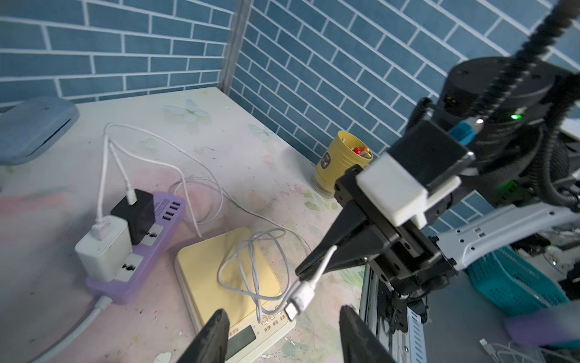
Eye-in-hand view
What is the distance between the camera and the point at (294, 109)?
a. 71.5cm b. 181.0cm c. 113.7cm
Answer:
a. 71.5cm
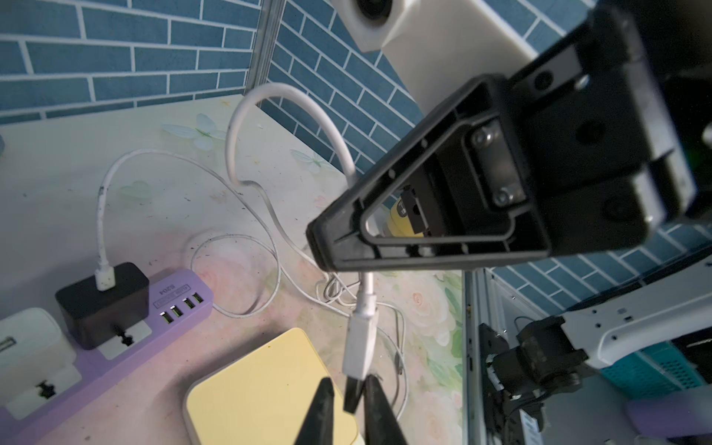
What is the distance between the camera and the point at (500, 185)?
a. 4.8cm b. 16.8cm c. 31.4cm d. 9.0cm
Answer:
d. 9.0cm
